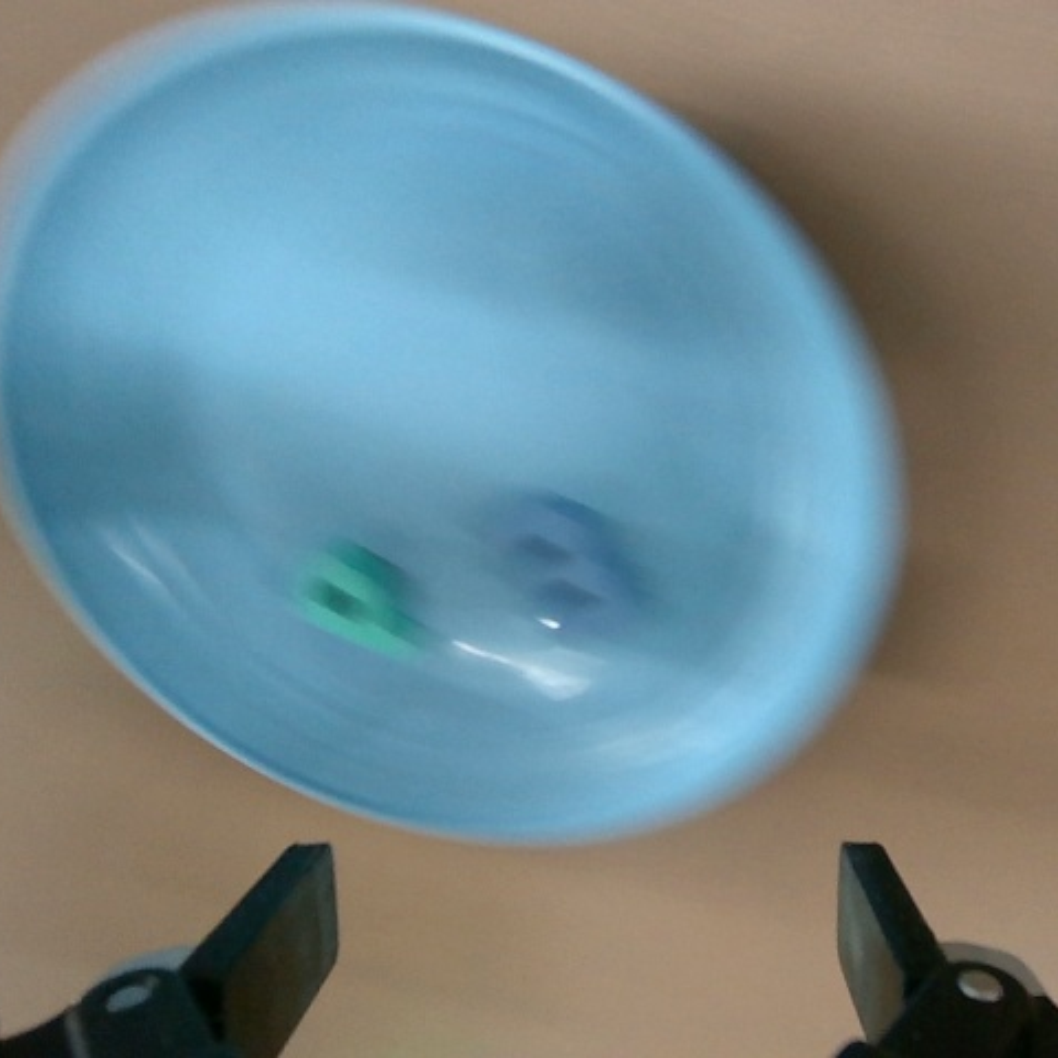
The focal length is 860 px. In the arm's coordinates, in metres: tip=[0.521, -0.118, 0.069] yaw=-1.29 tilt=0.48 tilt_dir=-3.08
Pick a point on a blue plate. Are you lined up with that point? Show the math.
Blue plate: at (197, 285)
Where the gripper would land: (632, 638)
Offset right in the picture ≈ -0.095 m
Offset up in the picture ≈ 0.090 m
Picture right, in the arm's axes = (cos(yaw), sin(yaw)) = (cos(-1.29), sin(-1.29)) = (0.277, -0.961)
Picture up, in the arm's axes = (-sin(yaw), cos(yaw)) = (0.961, 0.277)
Move = offset right × picture right + offset up × picture up = -0.095 × (0.277, -0.961) + 0.090 × (0.961, 0.277) = (0.060, 0.116) m
Goal = tip + move = (0.521, -0.118) + (0.060, 0.116) = (0.581, -0.002) m
Distance to move = √(0.060² + 0.116²) = 0.131 m
Lined up (within 0.02 m)? 0.131 ≥ 0.02, so no
